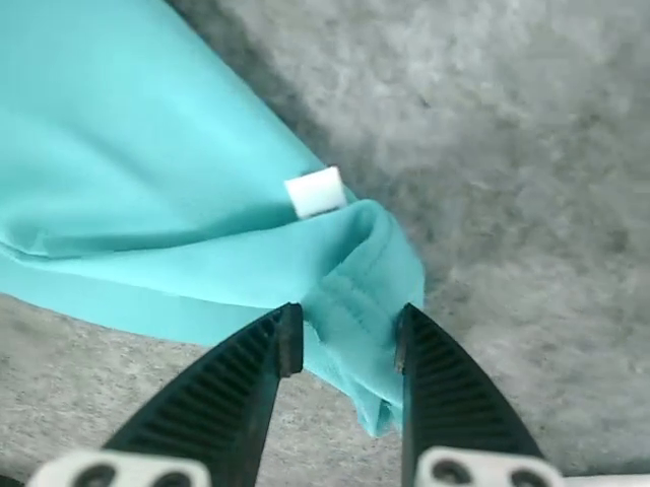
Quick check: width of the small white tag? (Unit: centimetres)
1.5
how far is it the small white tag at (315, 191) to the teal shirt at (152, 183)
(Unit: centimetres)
4.5
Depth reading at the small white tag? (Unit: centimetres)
12.5
